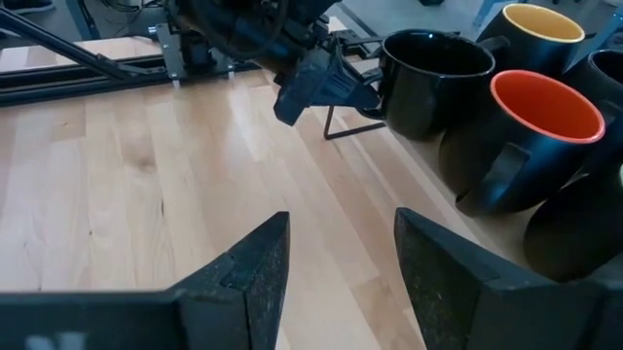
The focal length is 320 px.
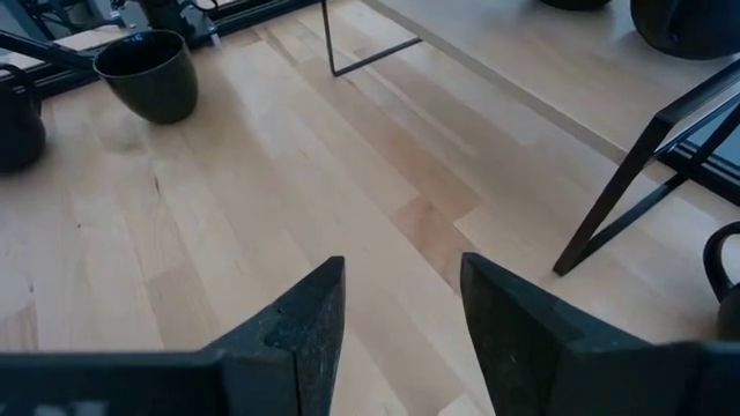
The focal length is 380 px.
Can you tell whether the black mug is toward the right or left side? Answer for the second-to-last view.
right

